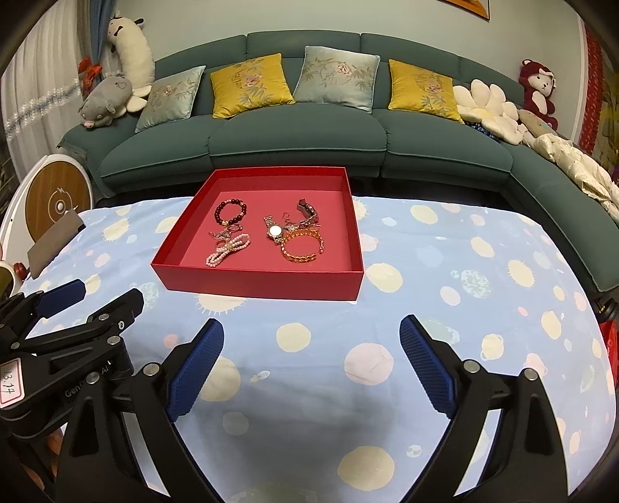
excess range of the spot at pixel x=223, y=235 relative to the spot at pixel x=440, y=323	10.7 cm
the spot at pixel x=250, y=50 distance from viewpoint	105.3 cm
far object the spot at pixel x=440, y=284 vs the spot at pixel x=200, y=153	The spot at pixel x=200, y=153
